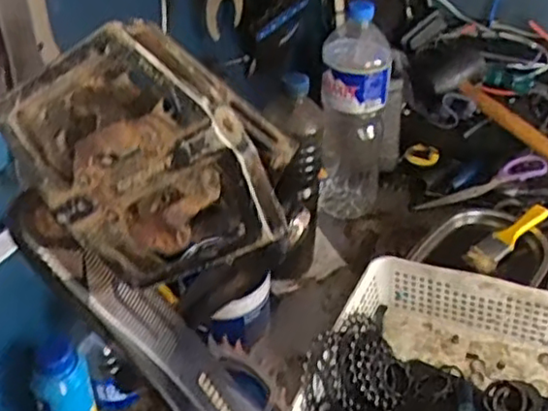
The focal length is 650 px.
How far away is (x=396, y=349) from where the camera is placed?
738 millimetres

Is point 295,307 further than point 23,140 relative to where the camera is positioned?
Yes

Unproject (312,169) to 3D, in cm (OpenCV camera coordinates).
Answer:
(4.6, -4.3, 77.0)

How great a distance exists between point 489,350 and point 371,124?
32.4cm

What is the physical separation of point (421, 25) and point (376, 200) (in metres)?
0.377

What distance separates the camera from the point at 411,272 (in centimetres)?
73.9

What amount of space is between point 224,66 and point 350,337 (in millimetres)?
342

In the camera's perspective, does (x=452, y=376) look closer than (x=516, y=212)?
Yes

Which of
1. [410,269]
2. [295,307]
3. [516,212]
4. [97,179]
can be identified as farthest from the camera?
[516,212]

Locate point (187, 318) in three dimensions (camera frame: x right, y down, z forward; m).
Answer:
(-0.044, 0.059, 0.343)

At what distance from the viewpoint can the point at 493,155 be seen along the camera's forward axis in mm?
1000

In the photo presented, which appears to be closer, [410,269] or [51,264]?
[51,264]

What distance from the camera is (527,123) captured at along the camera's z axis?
0.974m

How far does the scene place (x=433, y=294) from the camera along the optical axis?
74.6cm

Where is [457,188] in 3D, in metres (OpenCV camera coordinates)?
(0.271, -0.025, 0.949)

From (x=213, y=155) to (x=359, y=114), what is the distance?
0.620 meters

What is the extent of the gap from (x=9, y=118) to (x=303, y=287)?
0.612 meters

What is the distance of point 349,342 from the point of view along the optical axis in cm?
67.3

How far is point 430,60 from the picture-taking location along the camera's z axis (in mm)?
1121

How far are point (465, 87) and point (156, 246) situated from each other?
880mm

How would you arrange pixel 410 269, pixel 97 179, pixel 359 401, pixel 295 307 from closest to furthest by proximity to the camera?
pixel 97 179
pixel 359 401
pixel 410 269
pixel 295 307

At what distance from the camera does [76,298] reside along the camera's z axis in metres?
0.295

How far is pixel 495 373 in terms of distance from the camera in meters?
0.695
